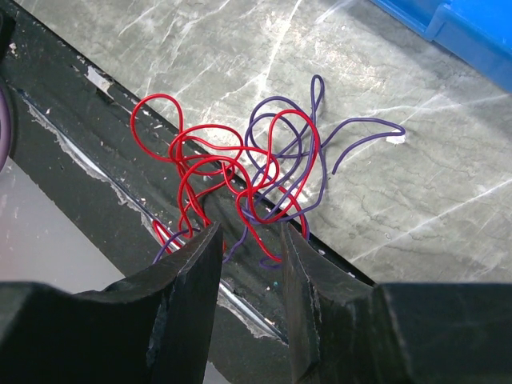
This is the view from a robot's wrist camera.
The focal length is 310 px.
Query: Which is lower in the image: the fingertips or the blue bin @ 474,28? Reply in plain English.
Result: In the image, the fingertips appear lower than the blue bin @ 474,28.
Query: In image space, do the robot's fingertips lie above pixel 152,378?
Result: Yes.
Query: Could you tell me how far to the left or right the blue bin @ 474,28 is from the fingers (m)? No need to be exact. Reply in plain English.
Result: Measured sideways from the fingers, the position of the blue bin @ 474,28 is 0.08 m right.
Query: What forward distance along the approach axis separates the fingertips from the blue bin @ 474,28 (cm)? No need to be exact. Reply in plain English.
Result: Counting only the direction the gripper points, the blue bin @ 474,28 is ahead of the jaw tips by 3 cm.
